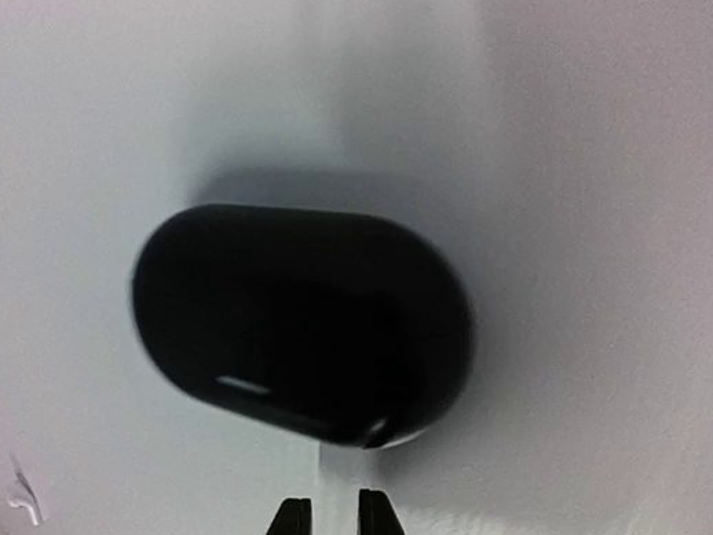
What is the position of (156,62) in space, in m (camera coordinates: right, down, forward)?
(-0.046, -0.049, 0.097)

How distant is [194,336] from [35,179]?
0.102 meters

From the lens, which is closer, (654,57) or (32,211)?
(654,57)

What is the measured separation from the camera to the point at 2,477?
0.715 ft

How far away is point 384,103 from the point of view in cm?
8.0

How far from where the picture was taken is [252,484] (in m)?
0.115

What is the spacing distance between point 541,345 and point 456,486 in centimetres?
3.6

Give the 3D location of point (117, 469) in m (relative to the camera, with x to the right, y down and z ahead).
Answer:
(-0.085, 0.072, 0.143)

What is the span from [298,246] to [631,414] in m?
0.066

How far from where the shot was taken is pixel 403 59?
0.076 meters

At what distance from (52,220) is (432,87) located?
120 mm

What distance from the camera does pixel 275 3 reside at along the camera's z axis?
83mm

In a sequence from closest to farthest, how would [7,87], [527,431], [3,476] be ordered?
1. [527,431]
2. [7,87]
3. [3,476]

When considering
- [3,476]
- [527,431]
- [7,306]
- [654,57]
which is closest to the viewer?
[654,57]

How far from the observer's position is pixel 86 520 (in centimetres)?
17.1

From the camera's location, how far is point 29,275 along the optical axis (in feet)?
0.460

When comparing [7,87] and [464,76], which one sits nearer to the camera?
[464,76]

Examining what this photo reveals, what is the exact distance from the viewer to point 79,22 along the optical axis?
0.106 m

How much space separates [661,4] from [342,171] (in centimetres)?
6.4

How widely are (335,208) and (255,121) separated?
0.025 m

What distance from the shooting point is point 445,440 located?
8.9 centimetres

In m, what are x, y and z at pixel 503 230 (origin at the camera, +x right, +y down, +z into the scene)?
(0.024, -0.006, 0.076)

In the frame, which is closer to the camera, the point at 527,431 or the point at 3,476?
the point at 527,431
